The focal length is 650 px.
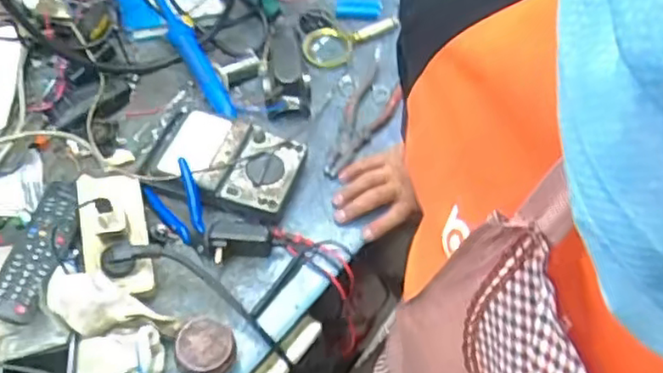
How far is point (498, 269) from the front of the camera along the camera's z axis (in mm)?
274

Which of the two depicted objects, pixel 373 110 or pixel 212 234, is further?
pixel 373 110

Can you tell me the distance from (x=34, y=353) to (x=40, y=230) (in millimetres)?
137

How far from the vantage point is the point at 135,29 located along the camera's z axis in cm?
96.1

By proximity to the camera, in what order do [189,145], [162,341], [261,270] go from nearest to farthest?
[162,341] < [261,270] < [189,145]

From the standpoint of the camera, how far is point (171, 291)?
2.432ft

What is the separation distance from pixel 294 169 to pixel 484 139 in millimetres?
532

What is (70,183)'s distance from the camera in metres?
0.811

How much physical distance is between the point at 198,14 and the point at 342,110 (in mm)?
264

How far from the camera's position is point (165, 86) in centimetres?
92.3

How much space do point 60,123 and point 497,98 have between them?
71.6cm

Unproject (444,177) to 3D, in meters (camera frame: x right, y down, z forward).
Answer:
(0.055, -0.005, 0.317)

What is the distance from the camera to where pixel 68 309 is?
26.58 inches

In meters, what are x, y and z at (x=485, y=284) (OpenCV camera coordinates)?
(0.067, 0.043, 0.285)

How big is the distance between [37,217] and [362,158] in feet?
1.315

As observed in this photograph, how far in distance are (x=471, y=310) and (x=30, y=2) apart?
816 mm

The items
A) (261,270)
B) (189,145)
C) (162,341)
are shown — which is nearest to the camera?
(162,341)

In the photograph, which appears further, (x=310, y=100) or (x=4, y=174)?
(x=310, y=100)

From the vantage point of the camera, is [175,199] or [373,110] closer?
[175,199]

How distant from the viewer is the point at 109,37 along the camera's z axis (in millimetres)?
942

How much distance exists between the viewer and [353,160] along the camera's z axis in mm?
865

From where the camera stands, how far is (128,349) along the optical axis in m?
0.684

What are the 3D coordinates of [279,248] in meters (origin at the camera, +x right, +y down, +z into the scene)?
(-0.062, 0.074, 0.782)
